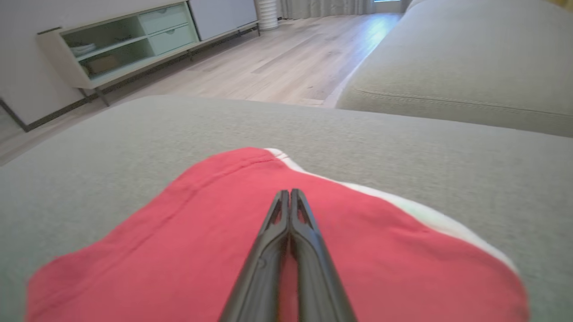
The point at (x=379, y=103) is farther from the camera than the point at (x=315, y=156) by 19.2 cm.
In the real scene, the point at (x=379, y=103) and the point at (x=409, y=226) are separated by 34.3 cm, point to point.
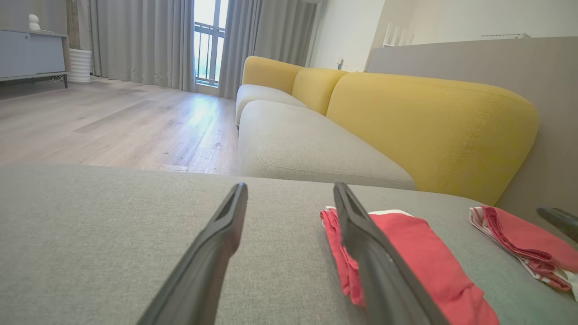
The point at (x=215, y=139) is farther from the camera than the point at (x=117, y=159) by 56.9 cm.
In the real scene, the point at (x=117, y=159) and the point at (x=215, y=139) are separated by 67.0 cm, point to point.
